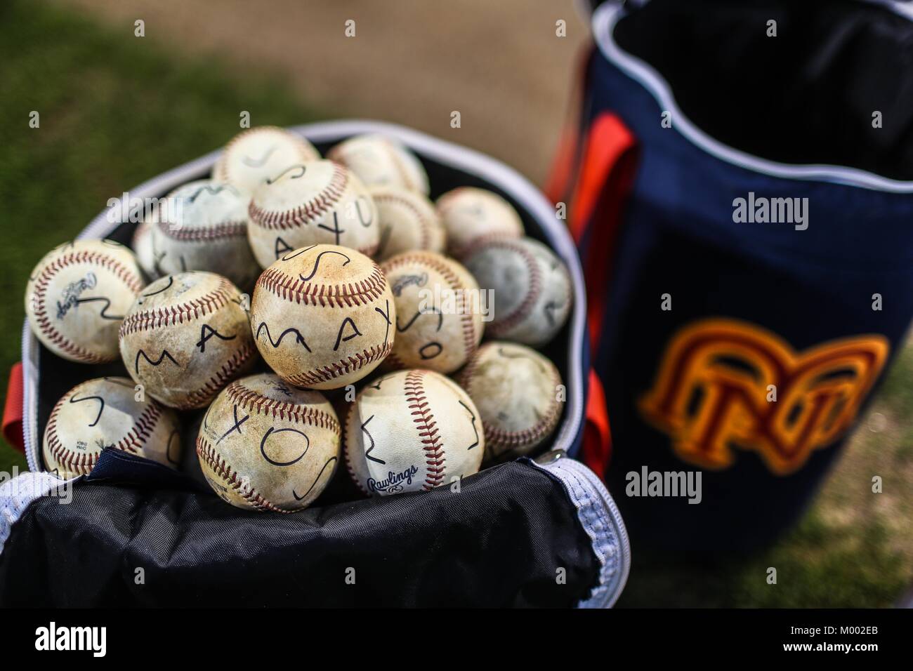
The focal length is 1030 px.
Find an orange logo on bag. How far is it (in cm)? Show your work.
Position in the image: (748, 386)
Edge pixels: (640, 403), (874, 381)
Apparent size = sqrt((874 - 640)^2 + (403 - 381)^2) = 235 px
Actual size ≈ 15.4 cm
Distance from the camera = focal length * actual size / apparent size = 1030 * 15.4 / 235 = 67.5 cm
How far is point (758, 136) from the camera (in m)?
0.859
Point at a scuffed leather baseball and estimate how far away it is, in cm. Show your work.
Position in the image: (323, 316)
Edge pixels: (252, 301), (395, 333)
Apparent size = sqrt((395 - 252)^2 + (333 - 301)^2) = 147 px
Actual size ≈ 7.4 cm
Distance from the camera = focal length * actual size / apparent size = 1030 * 7.4 / 147 = 51.9 cm
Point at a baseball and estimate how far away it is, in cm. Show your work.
Position in the image: (270, 445)
Edge pixels: (198, 436), (338, 454)
Apparent size = sqrt((338 - 198)^2 + (454 - 436)^2) = 141 px
Actual size ≈ 7.1 cm
Distance from the camera = focal length * actual size / apparent size = 1030 * 7.1 / 141 = 51.9 cm
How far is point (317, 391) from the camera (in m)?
0.549
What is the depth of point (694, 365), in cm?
68.0
